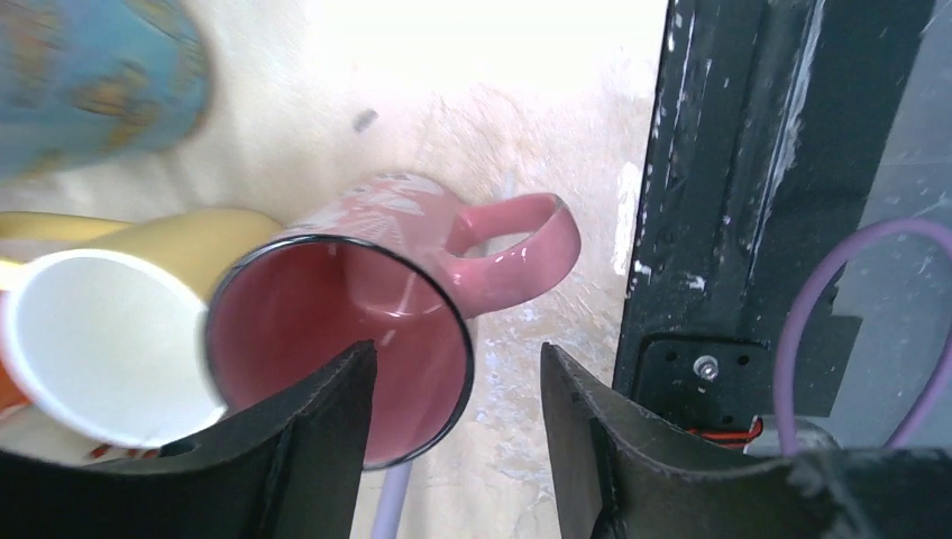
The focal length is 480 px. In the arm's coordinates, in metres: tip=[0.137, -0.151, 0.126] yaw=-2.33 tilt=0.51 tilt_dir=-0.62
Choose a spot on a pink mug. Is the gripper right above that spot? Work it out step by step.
Pink mug: at (365, 274)
Going straight down, the gripper lands at: (459, 345)
Error right in the image ≈ -0.063 m
Error up in the image ≈ -0.015 m (measured parallel to the ground, though from here the point appears above the landing spot)
Image right, in the arm's axes = (cos(yaw), sin(yaw)) = (cos(-2.33), sin(-2.33)) = (-0.688, -0.725)
Image up, in the arm's axes = (-sin(yaw), cos(yaw)) = (0.725, -0.688)
Move = error right × image right + error up × image up = -0.063 × (-0.688, -0.725) + (-0.015) × (0.725, -0.688) = (0.032, 0.056) m
New position = tip + move = (0.137, -0.151) + (0.032, 0.056) = (0.169, -0.095) m
Distance to move = √(0.032² + 0.056²) = 0.064 m
Lined up (within 0.02 m)? 0.064 ≥ 0.02, so no
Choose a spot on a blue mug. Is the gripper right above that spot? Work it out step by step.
Blue mug: at (103, 62)
Going straight down, the gripper lands at: (459, 345)
Error right in the image ≈ -0.127 m
Error up in the image ≈ 0.085 m
Image right, in the arm's axes = (cos(yaw), sin(yaw)) = (cos(-2.33), sin(-2.33)) = (-0.688, -0.725)
Image up, in the arm's axes = (-sin(yaw), cos(yaw)) = (0.725, -0.688)
Move = error right × image right + error up × image up = -0.127 × (-0.688, -0.725) + 0.085 × (0.725, -0.688) = (0.149, 0.034) m
New position = tip + move = (0.137, -0.151) + (0.149, 0.034) = (0.286, -0.117) m
Distance to move = √(0.149² + 0.034²) = 0.153 m
Lined up (within 0.02 m)? 0.153 ≥ 0.02, so no
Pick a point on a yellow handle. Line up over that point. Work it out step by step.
Yellow handle: at (25, 225)
Going straight down, the gripper lands at: (459, 345)
Error right in the image ≈ -0.173 m
Error up in the image ≈ 0.026 m
Image right, in the arm's axes = (cos(yaw), sin(yaw)) = (cos(-2.33), sin(-2.33)) = (-0.688, -0.725)
Image up, in the arm's axes = (-sin(yaw), cos(yaw)) = (0.725, -0.688)
Move = error right × image right + error up × image up = -0.173 × (-0.688, -0.725) + 0.026 × (0.725, -0.688) = (0.138, 0.108) m
New position = tip + move = (0.137, -0.151) + (0.138, 0.108) = (0.275, -0.043) m
Distance to move = √(0.138² + 0.108²) = 0.175 m
Lined up already (within 0.02 m)? 0.175 ≥ 0.02, so no
